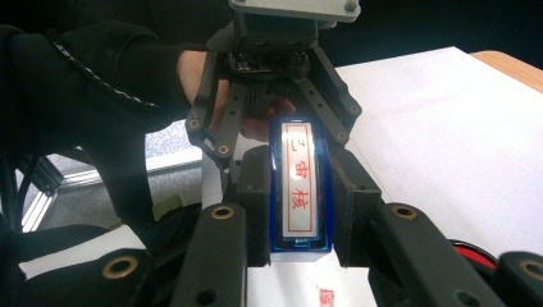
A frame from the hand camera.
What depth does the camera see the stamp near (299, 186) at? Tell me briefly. About 3.4 inches from the camera.
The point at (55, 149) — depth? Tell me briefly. Somewhere near 12.4 inches.
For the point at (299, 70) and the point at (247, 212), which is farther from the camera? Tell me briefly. The point at (299, 70), I'd say.
